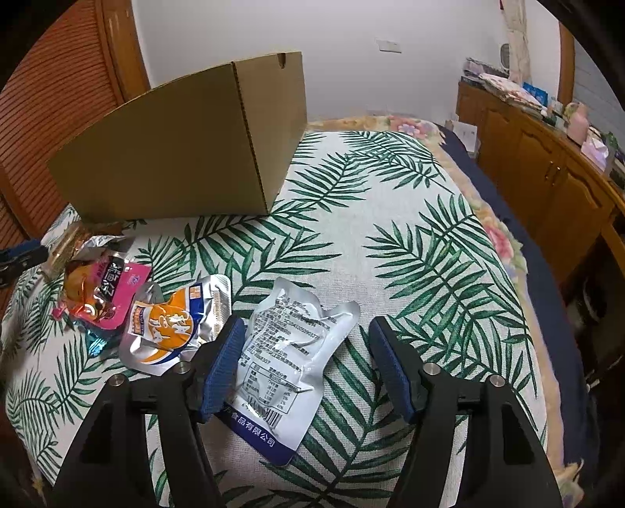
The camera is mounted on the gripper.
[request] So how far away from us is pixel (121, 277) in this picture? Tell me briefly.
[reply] Depth: 15.7 cm.
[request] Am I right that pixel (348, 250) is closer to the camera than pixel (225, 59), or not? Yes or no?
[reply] yes
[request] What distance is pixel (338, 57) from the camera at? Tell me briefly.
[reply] I'd say 130.2 cm.
